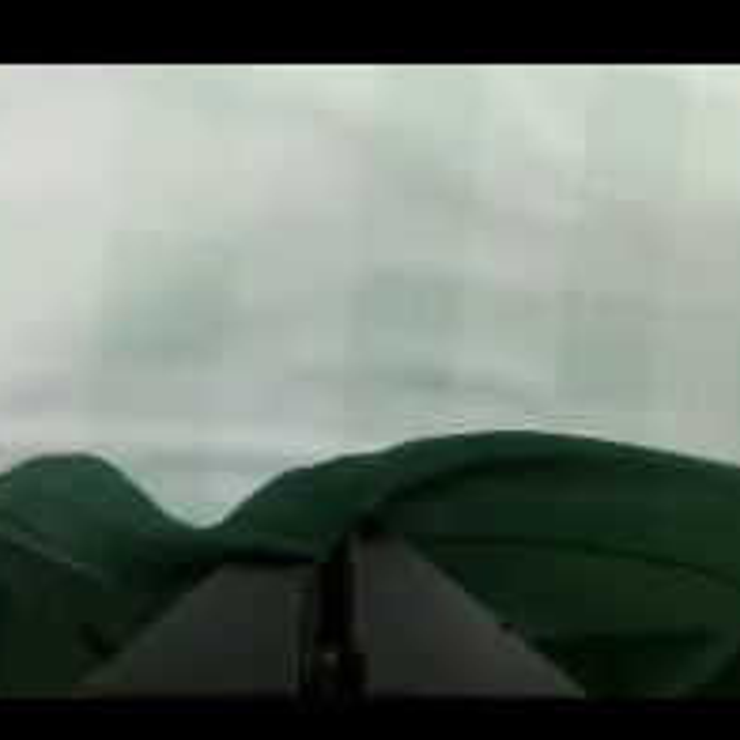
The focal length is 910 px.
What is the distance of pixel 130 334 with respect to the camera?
0.268 metres

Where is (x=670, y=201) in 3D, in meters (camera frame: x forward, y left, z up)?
(0.323, -0.105, 0.059)

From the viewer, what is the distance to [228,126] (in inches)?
10.87

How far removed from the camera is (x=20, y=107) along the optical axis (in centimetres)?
25.8

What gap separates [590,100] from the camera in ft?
1.030

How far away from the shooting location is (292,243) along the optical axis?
28.2cm

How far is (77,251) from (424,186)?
110 mm

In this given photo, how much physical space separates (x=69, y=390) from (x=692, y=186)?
0.222 meters

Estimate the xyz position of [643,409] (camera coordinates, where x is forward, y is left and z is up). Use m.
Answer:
(0.323, -0.097, -0.014)

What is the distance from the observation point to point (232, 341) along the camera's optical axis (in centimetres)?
27.8

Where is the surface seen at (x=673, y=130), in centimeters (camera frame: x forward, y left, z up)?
(32.3, -10.6, 8.4)

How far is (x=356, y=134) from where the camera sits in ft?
0.947

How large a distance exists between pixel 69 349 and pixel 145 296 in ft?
0.088

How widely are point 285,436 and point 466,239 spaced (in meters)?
0.088

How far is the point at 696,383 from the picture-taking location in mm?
329

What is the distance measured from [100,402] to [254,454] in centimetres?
4.9

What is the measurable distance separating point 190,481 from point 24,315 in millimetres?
69

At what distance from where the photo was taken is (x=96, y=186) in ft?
0.868
